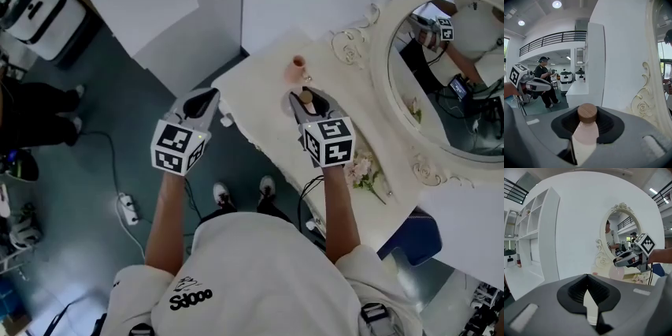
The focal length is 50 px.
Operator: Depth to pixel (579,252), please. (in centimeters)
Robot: 58.7 cm
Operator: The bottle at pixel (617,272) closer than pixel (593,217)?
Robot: yes
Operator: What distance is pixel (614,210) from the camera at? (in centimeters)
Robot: 44.3 cm
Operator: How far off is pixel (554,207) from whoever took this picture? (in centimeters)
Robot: 48.6 cm
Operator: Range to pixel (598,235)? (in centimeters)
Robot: 52.6 cm
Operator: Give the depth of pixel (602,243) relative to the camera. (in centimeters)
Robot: 50.6 cm
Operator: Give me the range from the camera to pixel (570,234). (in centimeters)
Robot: 57.6 cm
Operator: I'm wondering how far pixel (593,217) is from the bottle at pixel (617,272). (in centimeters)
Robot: 56.0 cm
